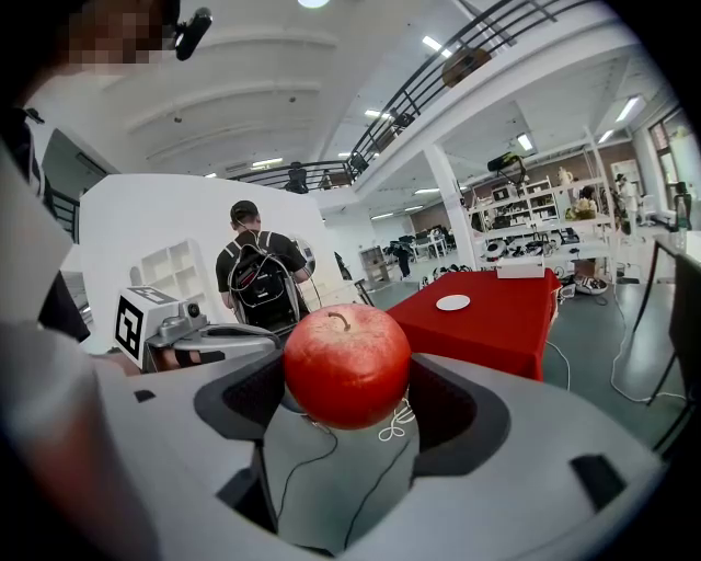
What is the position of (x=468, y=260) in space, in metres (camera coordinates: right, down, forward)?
(1.943, -0.252, 2.338)

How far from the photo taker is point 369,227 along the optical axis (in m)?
5.82

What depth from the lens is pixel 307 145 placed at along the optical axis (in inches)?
222.35

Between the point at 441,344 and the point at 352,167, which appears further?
the point at 352,167

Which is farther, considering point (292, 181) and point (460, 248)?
point (292, 181)

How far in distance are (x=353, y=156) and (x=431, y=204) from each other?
4.25m

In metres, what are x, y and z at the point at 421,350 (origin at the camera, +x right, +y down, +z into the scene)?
(0.307, 0.314, 0.631)

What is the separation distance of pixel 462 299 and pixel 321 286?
71.41 inches

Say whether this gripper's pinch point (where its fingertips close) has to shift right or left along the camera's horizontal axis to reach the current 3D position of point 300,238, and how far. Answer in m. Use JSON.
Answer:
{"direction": "left", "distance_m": 0.645}

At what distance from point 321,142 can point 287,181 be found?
237.3 centimetres

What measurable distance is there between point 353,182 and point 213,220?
3.86m

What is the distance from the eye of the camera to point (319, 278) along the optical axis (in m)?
2.26

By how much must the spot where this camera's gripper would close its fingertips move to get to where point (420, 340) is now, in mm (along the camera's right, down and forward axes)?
(305, 216, 526)

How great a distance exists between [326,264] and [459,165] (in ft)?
15.41

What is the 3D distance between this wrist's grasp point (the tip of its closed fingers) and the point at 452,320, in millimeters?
649

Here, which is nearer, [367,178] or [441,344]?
[441,344]

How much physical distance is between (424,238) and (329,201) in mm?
4264

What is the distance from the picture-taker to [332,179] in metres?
4.43

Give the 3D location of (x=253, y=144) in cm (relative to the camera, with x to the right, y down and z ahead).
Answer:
(-339.4, -471.7, 450.2)

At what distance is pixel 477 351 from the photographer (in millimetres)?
411

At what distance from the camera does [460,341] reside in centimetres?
46.5

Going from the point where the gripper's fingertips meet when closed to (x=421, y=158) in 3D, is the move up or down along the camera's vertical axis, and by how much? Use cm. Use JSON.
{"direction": "up", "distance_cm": 226.1}

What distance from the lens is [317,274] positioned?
2.25m

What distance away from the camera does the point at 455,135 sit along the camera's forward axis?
2203 millimetres

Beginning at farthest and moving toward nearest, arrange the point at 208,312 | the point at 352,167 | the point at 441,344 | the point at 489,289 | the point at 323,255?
the point at 352,167 → the point at 323,255 → the point at 208,312 → the point at 489,289 → the point at 441,344

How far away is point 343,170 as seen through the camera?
445.5cm

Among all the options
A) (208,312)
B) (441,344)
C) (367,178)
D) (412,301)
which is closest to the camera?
(441,344)
